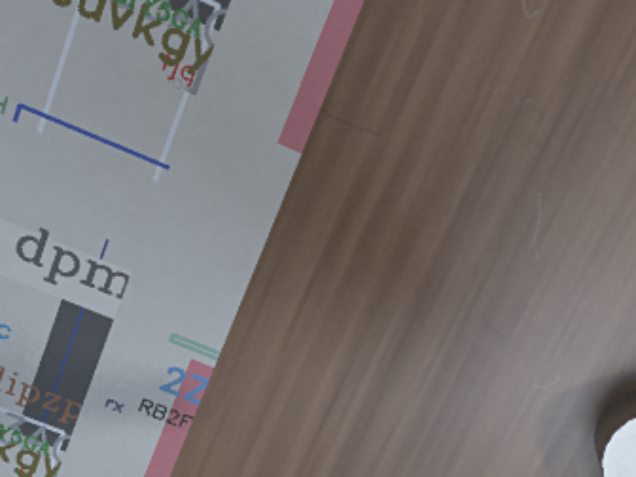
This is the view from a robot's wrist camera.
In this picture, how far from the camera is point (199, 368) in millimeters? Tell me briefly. Around 216 mm.
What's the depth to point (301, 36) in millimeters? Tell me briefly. Somewhere near 193 mm.
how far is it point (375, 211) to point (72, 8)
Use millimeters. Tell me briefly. About 71 mm, straight-line.
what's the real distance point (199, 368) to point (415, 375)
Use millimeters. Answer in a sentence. My estimate is 48 mm.
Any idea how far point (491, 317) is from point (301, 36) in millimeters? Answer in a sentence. That's roughly 71 mm.
